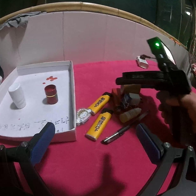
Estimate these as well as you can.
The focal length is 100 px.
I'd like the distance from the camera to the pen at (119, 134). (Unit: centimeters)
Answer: Its depth is about 17.7 centimeters.
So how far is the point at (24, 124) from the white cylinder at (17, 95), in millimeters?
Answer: Around 68 millimeters, point to point.
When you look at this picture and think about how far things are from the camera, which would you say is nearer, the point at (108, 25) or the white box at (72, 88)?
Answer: Pretty sure it's the white box at (72, 88).
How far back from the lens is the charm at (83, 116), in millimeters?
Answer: Close to 194 millimeters.
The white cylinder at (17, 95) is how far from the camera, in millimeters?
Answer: Close to 169 millimeters.
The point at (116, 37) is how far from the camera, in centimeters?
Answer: Roughly 42.3 centimeters.
